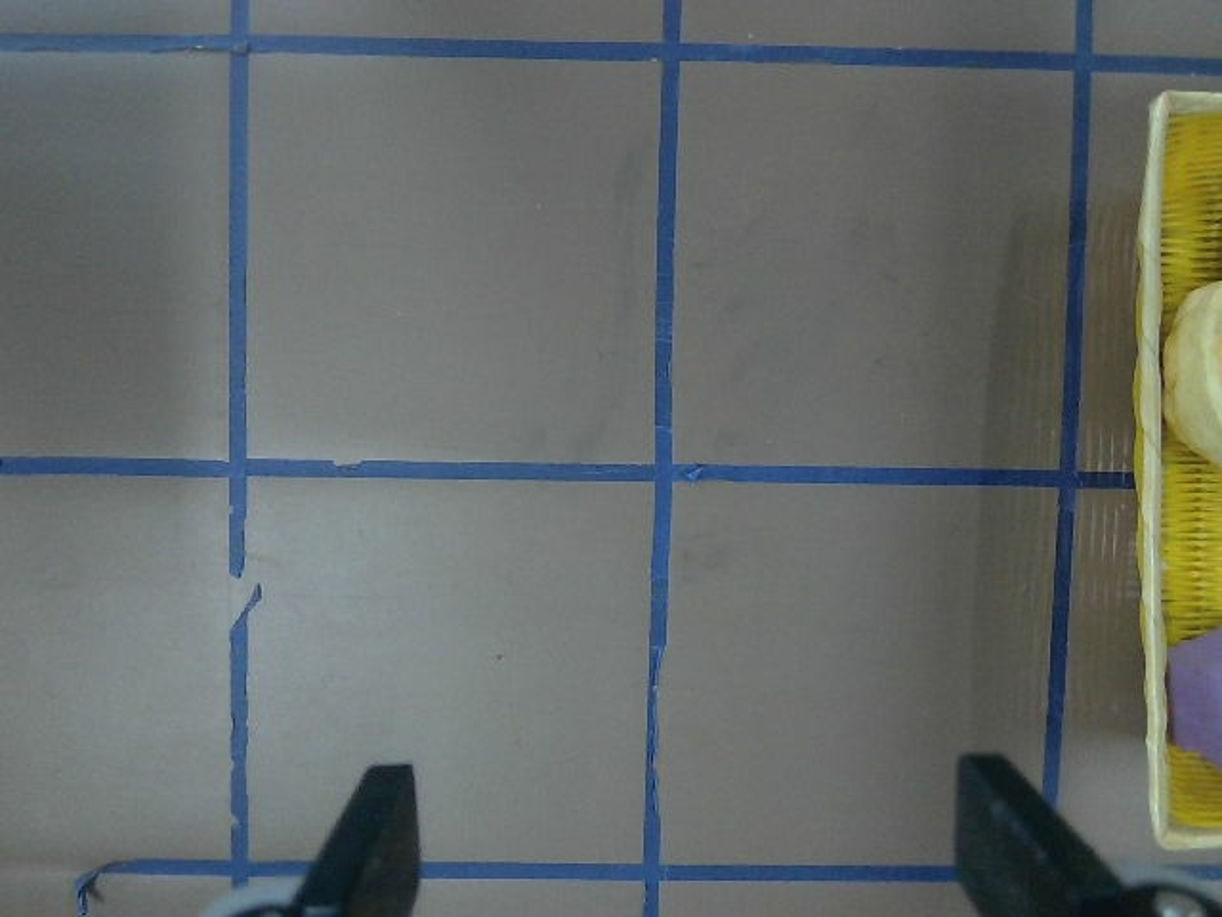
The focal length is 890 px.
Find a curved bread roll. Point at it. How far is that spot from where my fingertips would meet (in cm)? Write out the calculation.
Where the fingertips would meet: at (681, 780), depth ≈ 16.0 cm
Curved bread roll: at (1194, 342), depth ≈ 46.7 cm
Forward = object depth - fingertip depth = 46.7 - 16.0 = 30.7 cm
Right of the fingertips ≈ 29.5 cm
Down from the fingertips ≈ -12.0 cm
Straight-line distance = sqrt(forward^2 + right^2 + down^2) = sqrt(30.7^2 + 29.5^2 + (-12.0)^2) = 44.2 cm
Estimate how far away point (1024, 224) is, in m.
0.51
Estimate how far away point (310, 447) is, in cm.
50.6
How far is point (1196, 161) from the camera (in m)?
0.49
